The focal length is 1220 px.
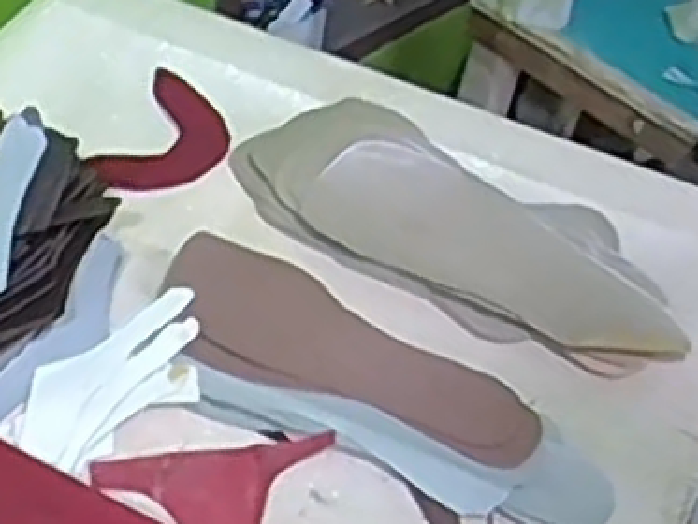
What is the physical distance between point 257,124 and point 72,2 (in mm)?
195

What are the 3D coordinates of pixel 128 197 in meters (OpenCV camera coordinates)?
(-0.157, -0.046, 0.853)

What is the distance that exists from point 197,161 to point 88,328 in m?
0.184

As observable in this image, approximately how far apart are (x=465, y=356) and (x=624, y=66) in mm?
537

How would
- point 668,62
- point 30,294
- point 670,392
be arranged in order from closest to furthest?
1. point 30,294
2. point 670,392
3. point 668,62

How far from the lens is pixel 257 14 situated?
63.54 inches

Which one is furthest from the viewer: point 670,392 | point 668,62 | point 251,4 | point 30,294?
point 251,4

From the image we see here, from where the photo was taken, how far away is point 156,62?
3.080 feet

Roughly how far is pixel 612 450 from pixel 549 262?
0.436 feet

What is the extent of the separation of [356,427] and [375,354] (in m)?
0.059

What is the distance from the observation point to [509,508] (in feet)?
2.365

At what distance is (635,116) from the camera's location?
3.916 feet

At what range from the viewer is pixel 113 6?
3.207ft

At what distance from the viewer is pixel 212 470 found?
717 mm

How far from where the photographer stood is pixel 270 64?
94.1 centimetres

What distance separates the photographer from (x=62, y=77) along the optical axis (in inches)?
36.56

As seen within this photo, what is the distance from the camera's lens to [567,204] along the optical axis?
2.860 feet

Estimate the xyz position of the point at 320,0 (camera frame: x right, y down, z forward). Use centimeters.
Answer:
(-3.9, -35.9, 166.1)

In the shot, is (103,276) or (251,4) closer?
(103,276)

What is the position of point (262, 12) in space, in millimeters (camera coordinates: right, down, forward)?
(-115, -333, 1606)

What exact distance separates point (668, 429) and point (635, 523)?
73 mm

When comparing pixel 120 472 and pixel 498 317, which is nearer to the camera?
pixel 120 472

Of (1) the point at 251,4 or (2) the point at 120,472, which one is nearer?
(2) the point at 120,472
